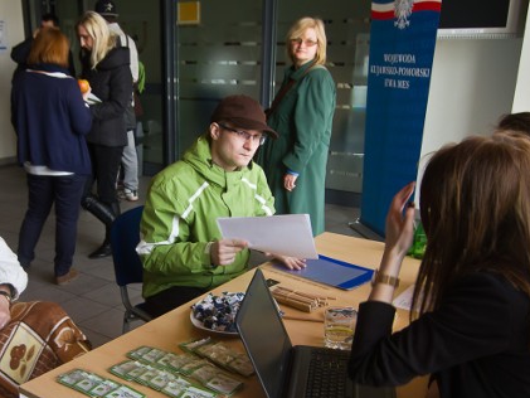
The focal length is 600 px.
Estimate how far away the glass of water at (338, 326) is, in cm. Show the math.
Endpoints: (340, 307), (340, 350)
Actual size: about 11.2 cm
Size in pixels = 350 - 307 = 43 px
Distance from the camera = focal length * actual size / size in pixels = 600 * 11.2 / 43 = 156.3 cm
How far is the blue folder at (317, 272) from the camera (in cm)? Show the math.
Endpoints: (274, 261), (361, 285)
Actual size: about 29.8 cm
Size in pixels = sqrt((361 - 274)^2 + (285 - 261)^2) = 90 px
Distance from the camera = focal length * actual size / size in pixels = 600 * 29.8 / 90 = 198.7 cm
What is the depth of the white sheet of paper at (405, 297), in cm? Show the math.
Endpoints: (410, 285), (410, 310)
Actual size: about 7.4 cm
Size in pixels = 310 - 285 = 25 px
Distance from the camera = focal length * actual size / size in pixels = 600 * 7.4 / 25 = 177.6 cm
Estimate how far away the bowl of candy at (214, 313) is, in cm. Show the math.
Endpoints: (190, 313), (237, 313)
Actual size: about 12.6 cm
Size in pixels = 237 - 190 = 47 px
Distance from the camera = focal length * actual size / size in pixels = 600 * 12.6 / 47 = 160.9 cm
